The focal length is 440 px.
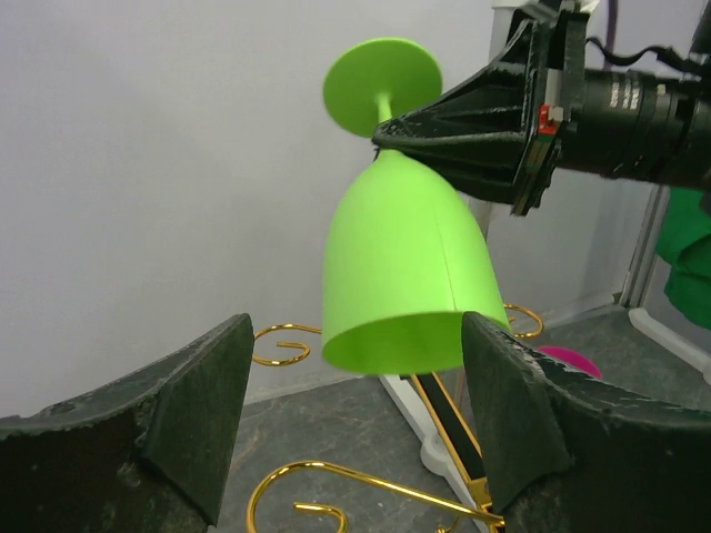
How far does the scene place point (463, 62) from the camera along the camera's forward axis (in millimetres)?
557

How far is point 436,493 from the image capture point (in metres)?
0.526

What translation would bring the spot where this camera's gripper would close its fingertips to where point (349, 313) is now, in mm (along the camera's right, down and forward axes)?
(-3, -1, 21)

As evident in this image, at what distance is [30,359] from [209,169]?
34.7cm

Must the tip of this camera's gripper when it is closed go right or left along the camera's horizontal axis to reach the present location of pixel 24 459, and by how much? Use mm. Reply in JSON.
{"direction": "left", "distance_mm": 36}

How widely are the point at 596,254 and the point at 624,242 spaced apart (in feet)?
0.245

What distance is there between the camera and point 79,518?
0.061 meters

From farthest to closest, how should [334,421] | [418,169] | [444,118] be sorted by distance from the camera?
[334,421]
[444,118]
[418,169]

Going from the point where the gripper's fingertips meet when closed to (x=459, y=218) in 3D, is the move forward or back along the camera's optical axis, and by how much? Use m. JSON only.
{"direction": "forward", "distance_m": 0.044}

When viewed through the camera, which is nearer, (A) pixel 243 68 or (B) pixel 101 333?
(A) pixel 243 68

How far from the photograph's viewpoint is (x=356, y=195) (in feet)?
0.691

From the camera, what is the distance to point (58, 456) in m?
0.053

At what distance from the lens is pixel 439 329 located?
0.210 meters

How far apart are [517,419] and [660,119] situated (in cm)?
20.3

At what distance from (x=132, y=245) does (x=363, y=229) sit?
1.467ft

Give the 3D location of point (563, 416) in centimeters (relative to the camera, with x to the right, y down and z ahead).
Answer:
(3.4, 2.6, 7.4)

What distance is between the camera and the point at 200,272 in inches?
22.51

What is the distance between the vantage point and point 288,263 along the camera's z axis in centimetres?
60.2

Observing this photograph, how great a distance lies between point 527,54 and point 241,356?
0.752 ft

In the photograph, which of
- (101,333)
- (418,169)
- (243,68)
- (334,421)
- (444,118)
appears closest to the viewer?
(418,169)

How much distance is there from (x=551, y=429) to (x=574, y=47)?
0.217 m

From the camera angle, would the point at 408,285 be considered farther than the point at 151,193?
No

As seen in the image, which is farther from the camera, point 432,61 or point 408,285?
point 432,61

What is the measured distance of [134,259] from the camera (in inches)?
21.28

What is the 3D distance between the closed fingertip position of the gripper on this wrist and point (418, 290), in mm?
28

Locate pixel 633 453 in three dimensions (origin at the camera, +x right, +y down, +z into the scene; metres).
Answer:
(0.035, 0.024, 0.055)

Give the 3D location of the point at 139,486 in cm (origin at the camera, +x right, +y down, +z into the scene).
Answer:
(-3.8, 3.7, 7.3)
